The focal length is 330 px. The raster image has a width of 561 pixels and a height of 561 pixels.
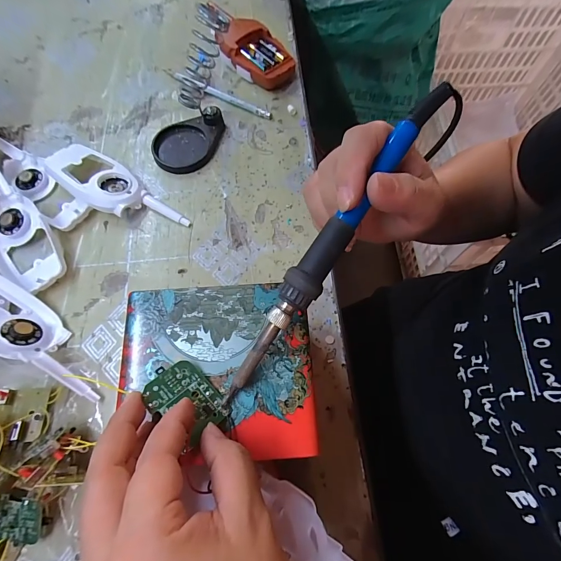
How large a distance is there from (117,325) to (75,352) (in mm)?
40

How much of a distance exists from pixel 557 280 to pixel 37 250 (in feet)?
1.447

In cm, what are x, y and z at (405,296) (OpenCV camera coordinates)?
(18.1, 2.6, 46.6)

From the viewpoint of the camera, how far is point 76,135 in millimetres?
410

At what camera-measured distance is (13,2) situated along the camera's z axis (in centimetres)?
53.2

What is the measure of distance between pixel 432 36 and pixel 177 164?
2.309ft

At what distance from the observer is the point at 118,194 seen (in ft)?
1.129

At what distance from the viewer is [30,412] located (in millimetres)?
264

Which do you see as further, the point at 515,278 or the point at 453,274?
the point at 453,274

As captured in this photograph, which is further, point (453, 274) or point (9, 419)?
point (453, 274)

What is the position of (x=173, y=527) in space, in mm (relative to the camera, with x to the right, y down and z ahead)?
(-38, 88, 111)

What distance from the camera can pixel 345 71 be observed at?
2.287ft

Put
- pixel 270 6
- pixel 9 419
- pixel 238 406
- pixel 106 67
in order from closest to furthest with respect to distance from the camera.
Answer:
1. pixel 238 406
2. pixel 9 419
3. pixel 106 67
4. pixel 270 6

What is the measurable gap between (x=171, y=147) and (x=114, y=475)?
1.147ft

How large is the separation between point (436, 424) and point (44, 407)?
1.231 ft

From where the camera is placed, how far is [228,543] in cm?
11.4

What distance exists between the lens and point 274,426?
18.1 cm

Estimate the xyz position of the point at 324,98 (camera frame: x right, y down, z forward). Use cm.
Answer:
(9.7, -39.1, 73.7)

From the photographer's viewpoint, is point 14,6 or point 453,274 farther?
point 14,6

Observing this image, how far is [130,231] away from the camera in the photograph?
34.9 centimetres

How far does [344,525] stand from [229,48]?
52.0cm

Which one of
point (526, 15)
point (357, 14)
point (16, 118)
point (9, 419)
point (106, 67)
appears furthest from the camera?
point (526, 15)

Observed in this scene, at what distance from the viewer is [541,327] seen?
0.656 feet
